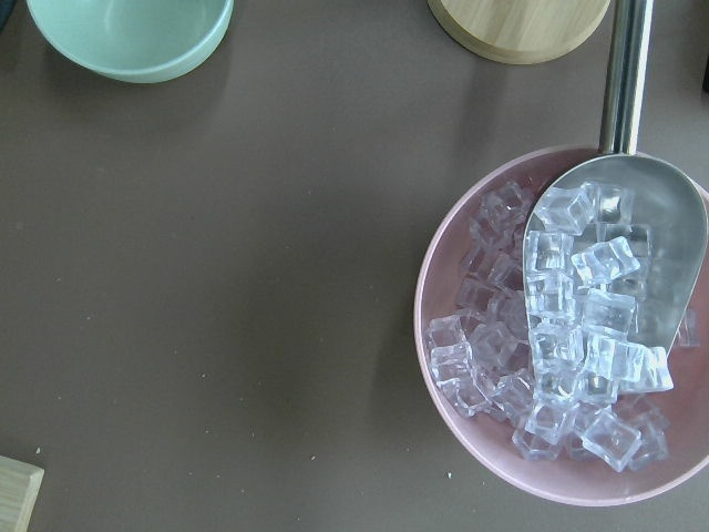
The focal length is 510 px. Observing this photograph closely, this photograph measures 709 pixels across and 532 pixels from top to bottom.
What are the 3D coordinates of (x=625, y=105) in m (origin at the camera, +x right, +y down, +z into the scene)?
(0.140, -0.082, 0.266)

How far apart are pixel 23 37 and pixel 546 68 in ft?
1.298

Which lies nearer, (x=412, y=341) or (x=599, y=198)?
(x=599, y=198)

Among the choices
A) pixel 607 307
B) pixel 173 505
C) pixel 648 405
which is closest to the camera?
pixel 607 307

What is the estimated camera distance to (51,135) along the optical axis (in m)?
0.374

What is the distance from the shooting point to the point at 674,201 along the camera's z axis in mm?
279

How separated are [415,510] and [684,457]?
0.572 feet

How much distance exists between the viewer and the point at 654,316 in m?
0.296

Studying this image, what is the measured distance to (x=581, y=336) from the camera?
11.34 inches

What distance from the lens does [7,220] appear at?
14.50 inches

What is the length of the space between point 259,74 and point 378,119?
3.74 inches

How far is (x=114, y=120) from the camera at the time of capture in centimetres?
37.7

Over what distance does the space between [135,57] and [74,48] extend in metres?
0.044

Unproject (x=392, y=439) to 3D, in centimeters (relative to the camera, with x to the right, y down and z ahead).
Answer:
(2.6, 12.5, 36.7)

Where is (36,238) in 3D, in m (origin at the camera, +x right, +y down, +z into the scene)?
(-0.230, -0.018, 0.368)

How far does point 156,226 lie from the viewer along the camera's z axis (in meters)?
0.372

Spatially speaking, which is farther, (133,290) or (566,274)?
(133,290)

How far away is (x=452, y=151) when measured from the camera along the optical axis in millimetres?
386

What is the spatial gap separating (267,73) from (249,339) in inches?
7.81

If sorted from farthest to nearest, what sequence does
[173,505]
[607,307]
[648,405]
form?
[173,505]
[648,405]
[607,307]

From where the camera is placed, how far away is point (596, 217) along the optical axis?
292 mm

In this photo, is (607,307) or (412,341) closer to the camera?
(607,307)

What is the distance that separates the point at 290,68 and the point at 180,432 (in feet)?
0.912
